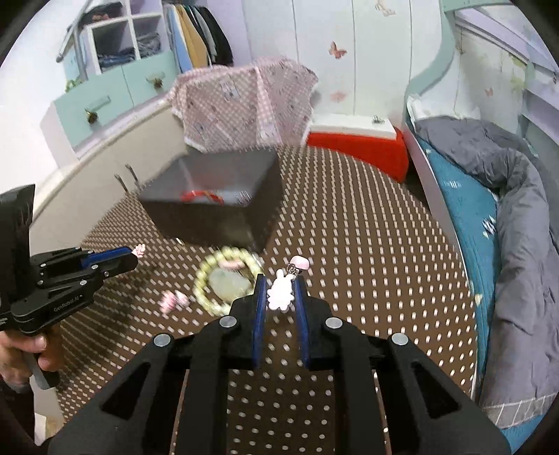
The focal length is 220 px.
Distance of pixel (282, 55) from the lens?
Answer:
approx. 116.1 cm
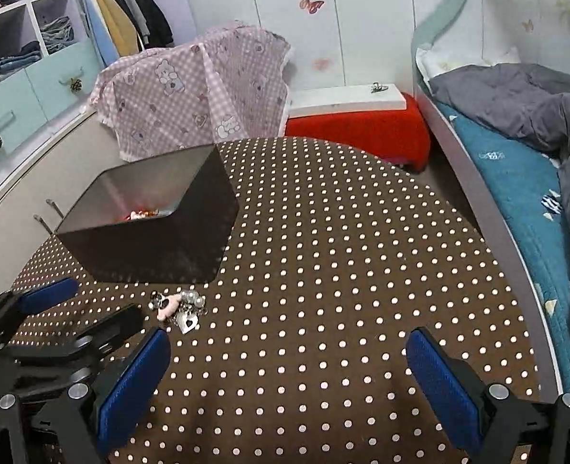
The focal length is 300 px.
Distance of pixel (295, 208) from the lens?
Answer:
approx. 25.6 cm
